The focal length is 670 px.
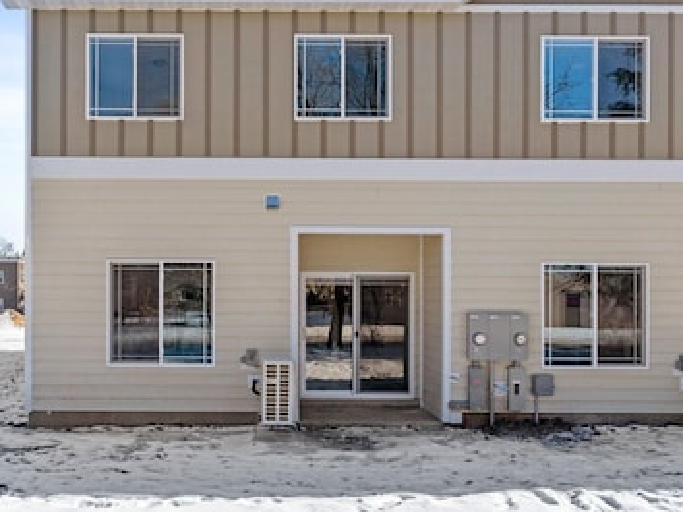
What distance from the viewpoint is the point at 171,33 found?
930 cm

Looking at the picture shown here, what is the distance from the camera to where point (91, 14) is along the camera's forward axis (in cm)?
918

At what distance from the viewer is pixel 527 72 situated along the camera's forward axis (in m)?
9.98

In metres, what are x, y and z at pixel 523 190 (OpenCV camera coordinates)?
(2.55, -0.94, 9.94)

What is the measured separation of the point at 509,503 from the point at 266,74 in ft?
20.9

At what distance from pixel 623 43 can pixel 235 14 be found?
18.3 feet

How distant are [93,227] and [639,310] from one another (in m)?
7.85

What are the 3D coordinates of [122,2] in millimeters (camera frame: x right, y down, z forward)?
(-3075, -3566, 9115)

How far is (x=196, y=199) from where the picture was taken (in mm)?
9333

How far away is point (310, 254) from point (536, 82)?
4168mm

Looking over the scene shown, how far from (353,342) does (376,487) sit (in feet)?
14.7

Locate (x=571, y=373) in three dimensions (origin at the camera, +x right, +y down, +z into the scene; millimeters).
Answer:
(3223, 1675, 9981)

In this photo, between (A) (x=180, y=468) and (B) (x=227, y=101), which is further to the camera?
(B) (x=227, y=101)

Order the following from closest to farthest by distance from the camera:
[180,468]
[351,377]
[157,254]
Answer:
[180,468] → [157,254] → [351,377]

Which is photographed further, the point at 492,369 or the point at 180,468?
the point at 492,369

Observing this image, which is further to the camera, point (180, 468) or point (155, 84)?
point (155, 84)

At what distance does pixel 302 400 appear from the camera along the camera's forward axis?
35.4 ft

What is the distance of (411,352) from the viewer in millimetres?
11066

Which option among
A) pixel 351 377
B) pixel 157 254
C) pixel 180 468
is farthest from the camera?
pixel 351 377

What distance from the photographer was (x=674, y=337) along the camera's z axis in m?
10.1

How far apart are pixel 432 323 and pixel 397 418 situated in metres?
1.51

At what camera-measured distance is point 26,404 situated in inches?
356

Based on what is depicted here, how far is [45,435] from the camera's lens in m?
8.46
